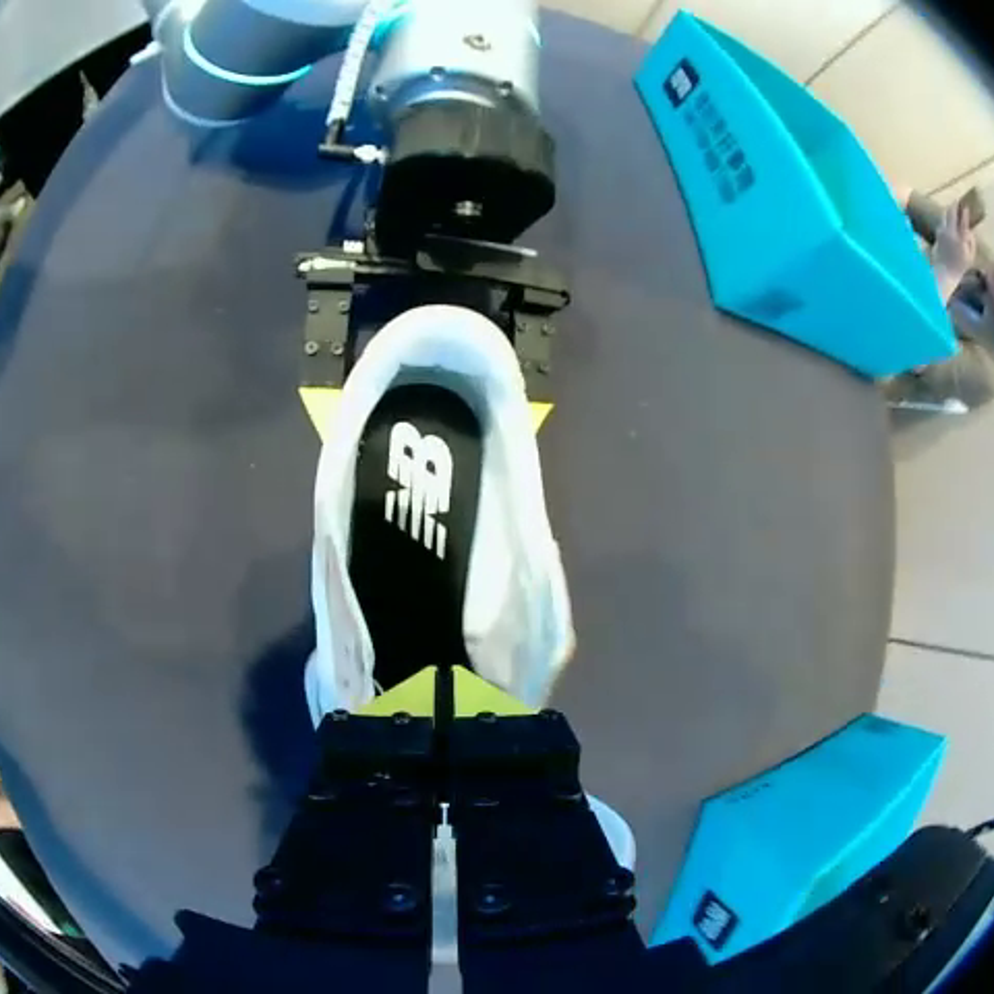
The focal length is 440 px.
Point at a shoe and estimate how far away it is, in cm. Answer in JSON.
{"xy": [437, 568], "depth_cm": 20.2}
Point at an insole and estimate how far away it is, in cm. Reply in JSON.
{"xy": [419, 456], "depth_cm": 19.7}
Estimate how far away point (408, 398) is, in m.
0.195
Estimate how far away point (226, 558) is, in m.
0.224
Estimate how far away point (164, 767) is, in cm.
21.0
